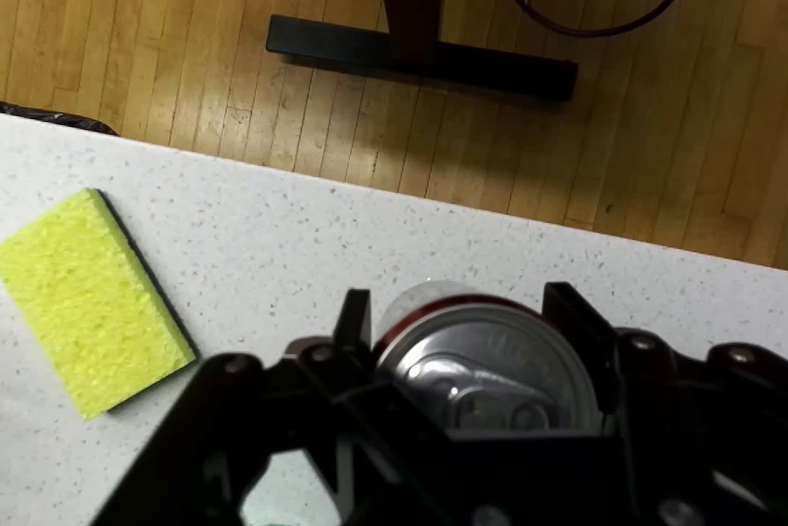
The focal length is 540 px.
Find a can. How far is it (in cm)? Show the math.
Location: (488, 370)
Edge pixels: (375, 354), (579, 358)
Apparent span = √((579 - 375)² + (358 - 354)²) = 204 px
Real span ≈ 5.1 cm
Depth = focal length · real span / apparent span = 540 · 5.1 / 204 = 13.5 cm
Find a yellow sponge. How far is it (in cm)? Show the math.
Location: (70, 269)
Edge pixels: (39, 217), (141, 389)
Apparent span = √((141 - 39)² + (389 - 217)²) = 200 px
Real span ≈ 10.9 cm
Depth = focal length · real span / apparent span = 540 · 10.9 / 200 = 29.4 cm
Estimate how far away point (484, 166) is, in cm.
110.4
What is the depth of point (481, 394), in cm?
13.1
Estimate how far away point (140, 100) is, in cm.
119.1
